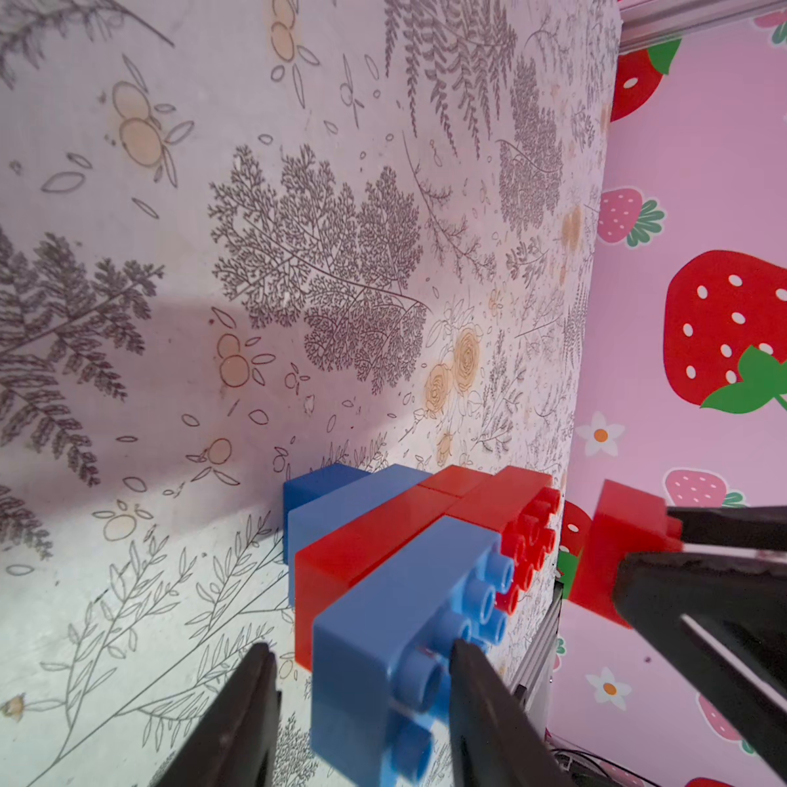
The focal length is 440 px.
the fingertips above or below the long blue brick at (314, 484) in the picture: below
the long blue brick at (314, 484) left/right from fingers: left 21 mm
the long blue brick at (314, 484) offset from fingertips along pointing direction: 72 mm
